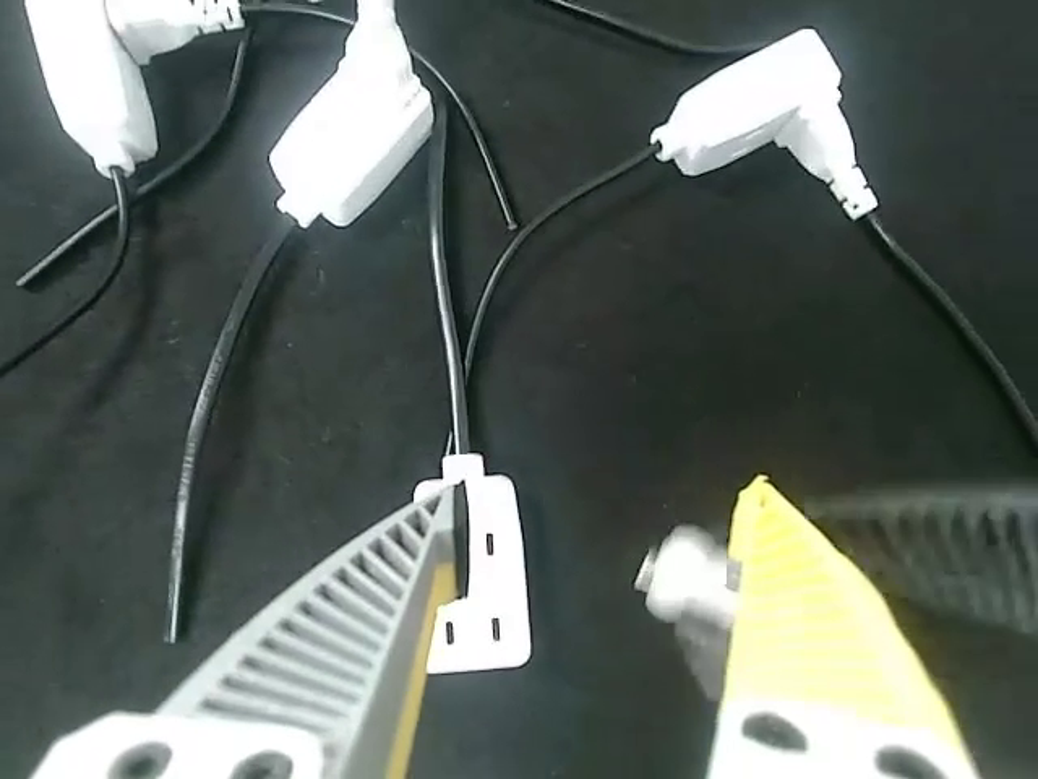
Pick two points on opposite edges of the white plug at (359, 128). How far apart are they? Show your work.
Physical size: about 6.0 cm
Edge pixels: (302, 224), (406, 50)
Apparent size = sqrt((406 - 302)^2 + (224 - 50)^2) = 203 px
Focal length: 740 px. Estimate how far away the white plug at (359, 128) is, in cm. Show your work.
Distance = focal length * physical size / apparent size = 740 * 6.0 / 203 = 21.9 cm
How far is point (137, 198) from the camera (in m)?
0.234
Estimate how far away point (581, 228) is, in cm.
24.0
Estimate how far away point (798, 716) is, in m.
0.071
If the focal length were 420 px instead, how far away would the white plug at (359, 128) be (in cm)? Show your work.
Distance = focal length * physical size / apparent size = 420 * 6.0 / 203 = 12.4 cm
